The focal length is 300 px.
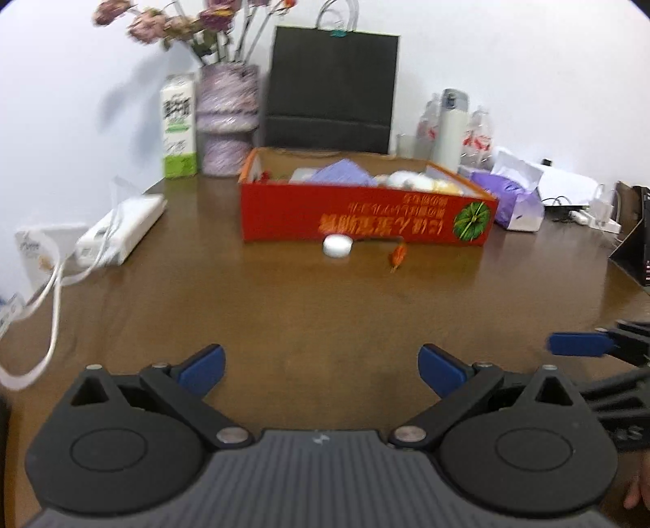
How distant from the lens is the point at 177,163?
0.564m

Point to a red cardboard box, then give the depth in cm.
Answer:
(366, 217), 33.3 cm

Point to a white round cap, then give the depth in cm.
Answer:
(337, 245), 32.0 cm

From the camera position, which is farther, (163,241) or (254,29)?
(254,29)

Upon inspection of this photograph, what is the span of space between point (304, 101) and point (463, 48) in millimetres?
447

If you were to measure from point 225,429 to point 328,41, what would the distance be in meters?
0.629

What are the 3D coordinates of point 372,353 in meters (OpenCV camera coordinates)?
(0.034, 0.057, 0.206)

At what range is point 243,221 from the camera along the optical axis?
316mm

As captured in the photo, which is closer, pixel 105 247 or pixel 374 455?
pixel 374 455

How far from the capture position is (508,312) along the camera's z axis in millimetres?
253

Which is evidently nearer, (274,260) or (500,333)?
(500,333)

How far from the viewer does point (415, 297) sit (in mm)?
265

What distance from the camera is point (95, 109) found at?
540mm

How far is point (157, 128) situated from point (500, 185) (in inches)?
30.09

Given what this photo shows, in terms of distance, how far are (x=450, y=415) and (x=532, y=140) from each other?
93.9cm

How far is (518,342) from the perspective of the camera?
0.714 ft

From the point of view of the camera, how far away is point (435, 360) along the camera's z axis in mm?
120

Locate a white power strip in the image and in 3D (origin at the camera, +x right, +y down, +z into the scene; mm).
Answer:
[122,230], at (-223, -47, 282)

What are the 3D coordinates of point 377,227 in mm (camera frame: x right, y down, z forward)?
(62, -52, 342)

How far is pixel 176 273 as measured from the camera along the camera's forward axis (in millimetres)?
271
